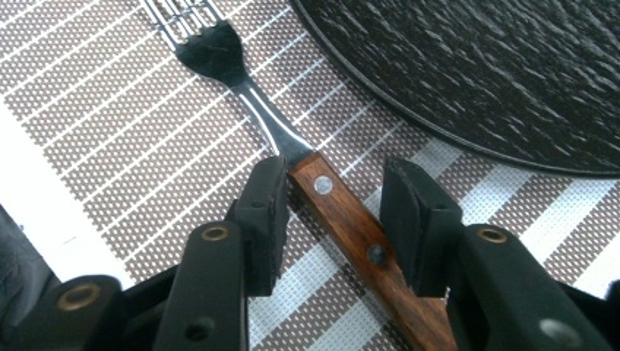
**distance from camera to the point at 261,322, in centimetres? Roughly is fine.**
~10cm

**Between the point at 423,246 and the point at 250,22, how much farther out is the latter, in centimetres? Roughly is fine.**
~5cm

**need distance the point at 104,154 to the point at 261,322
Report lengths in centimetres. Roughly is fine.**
~8cm

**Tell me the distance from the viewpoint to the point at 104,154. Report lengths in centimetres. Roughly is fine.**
~11cm

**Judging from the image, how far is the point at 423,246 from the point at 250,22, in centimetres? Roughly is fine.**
~10cm

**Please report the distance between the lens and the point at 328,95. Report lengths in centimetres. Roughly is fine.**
~12cm

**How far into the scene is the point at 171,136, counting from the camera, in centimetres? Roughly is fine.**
~11cm

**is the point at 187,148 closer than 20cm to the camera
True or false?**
true

